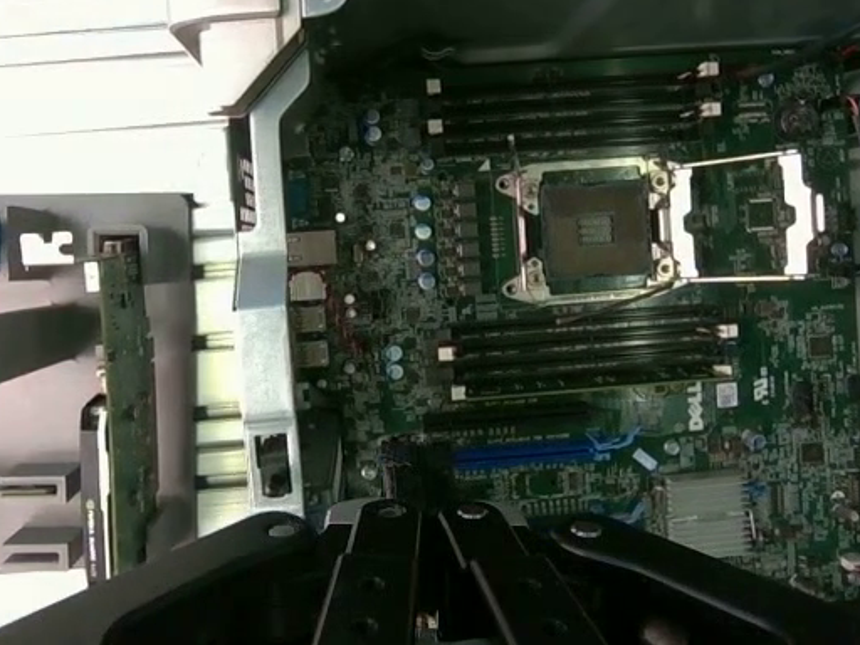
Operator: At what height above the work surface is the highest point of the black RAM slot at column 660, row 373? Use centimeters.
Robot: 3.4 centimetres
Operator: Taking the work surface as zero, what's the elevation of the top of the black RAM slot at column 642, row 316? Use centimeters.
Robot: 2.1 centimetres
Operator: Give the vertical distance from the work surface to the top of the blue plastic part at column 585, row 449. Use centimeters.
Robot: 2.5 centimetres
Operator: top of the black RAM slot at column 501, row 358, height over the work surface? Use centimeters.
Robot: 2.4 centimetres
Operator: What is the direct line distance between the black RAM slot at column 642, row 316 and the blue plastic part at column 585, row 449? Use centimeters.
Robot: 7.7 centimetres
